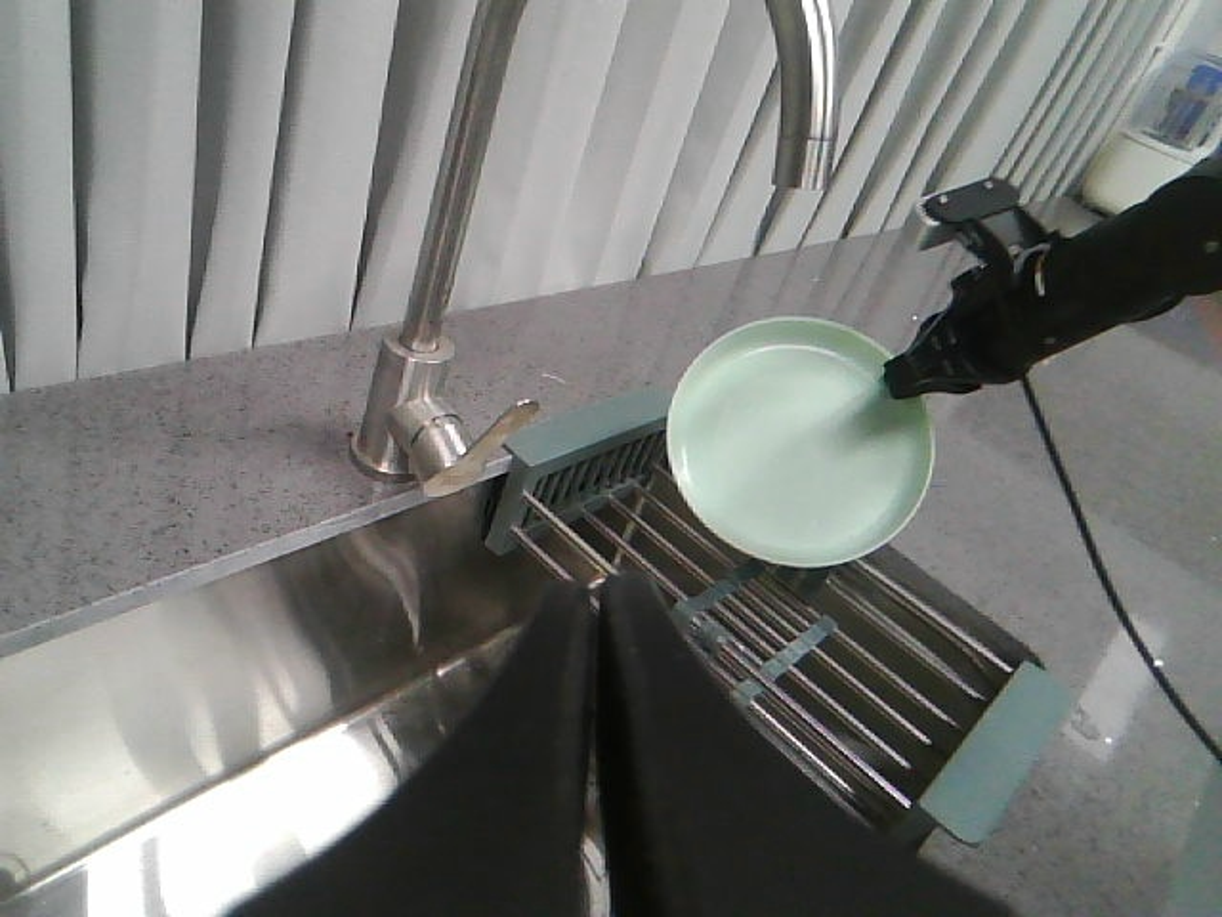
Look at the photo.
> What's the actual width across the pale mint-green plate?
148 mm.
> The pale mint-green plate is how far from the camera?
606 mm.
